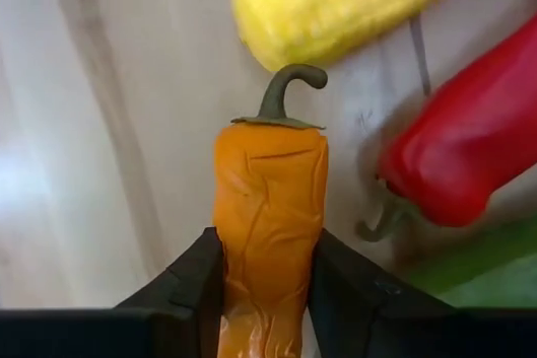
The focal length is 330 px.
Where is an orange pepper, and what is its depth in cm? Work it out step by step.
Location: (268, 241)
Edges: (214, 212), (323, 215)
Apparent size = sqrt((323 - 214)**2 + (215 - 212)**2) = 109 px
Physical size ~ 2.9 cm
Depth = focal length * physical size / apparent size = 330 * 2.9 / 109 = 8.8 cm
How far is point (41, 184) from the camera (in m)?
0.16
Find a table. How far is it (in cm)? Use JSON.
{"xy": [38, 160], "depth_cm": 15.6}
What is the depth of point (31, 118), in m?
0.15
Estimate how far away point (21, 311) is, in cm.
3.6
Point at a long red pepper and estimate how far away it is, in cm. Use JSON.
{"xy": [474, 140], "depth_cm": 9.1}
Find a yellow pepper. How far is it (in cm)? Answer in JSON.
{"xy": [322, 28], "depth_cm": 9.9}
